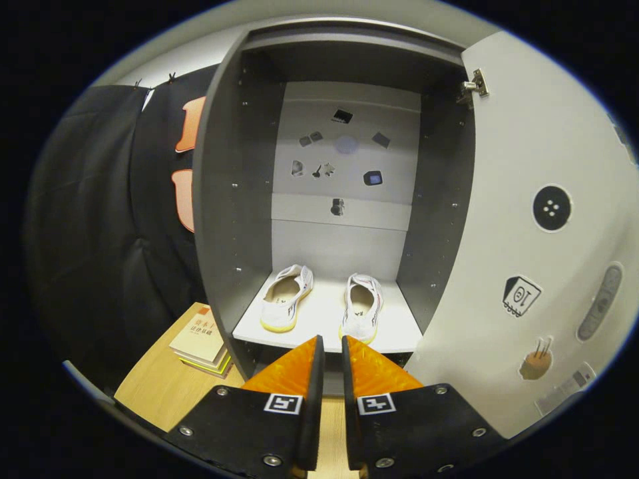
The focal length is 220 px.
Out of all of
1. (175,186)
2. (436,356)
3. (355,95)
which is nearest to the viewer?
(436,356)

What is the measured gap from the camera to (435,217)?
1.175ft

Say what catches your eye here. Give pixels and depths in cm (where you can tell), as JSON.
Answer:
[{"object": "grey shoe cabinet", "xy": [230, 199], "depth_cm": 31.6}, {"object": "hinge", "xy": [474, 84]}]

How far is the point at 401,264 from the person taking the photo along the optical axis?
533 millimetres

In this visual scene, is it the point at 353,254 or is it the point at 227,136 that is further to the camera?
the point at 353,254

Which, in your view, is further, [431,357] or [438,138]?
[438,138]

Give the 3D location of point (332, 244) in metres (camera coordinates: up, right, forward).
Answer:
(-0.015, 0.033, 0.556)

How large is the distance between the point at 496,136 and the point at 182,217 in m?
1.01

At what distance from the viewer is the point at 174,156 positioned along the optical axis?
701mm

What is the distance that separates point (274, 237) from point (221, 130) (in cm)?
36.4

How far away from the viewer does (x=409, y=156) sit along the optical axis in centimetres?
47.3

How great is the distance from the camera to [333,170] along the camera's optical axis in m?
0.51

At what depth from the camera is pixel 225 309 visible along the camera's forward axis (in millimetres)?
317

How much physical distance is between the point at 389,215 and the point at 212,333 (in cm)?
63.3

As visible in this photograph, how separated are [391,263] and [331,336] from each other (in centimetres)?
30.0

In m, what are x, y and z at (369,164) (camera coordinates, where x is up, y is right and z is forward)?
(0.210, 0.119, 0.493)

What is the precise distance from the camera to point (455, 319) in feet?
0.70

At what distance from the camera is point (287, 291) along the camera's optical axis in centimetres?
38.7
